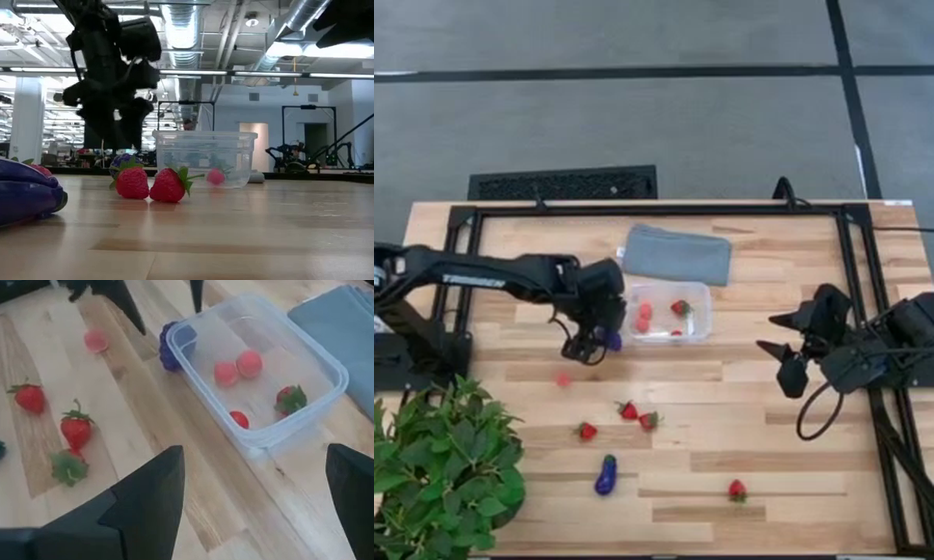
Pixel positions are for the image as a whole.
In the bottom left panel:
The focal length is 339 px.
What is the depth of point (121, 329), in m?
0.51
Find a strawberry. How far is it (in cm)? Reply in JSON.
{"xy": [288, 399], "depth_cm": 36.2}
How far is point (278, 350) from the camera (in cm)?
45.0
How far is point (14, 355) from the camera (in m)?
0.50
